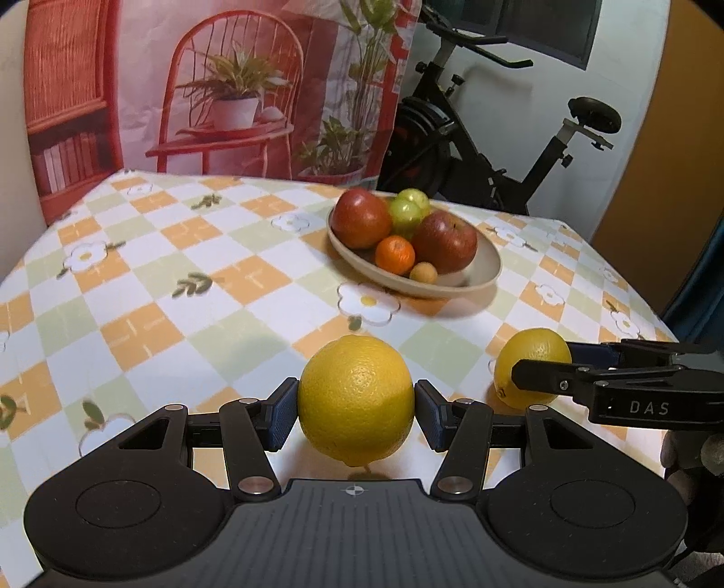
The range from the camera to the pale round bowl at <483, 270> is 35.1 centimetres.
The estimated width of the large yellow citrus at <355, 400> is 4.8 centimetres.
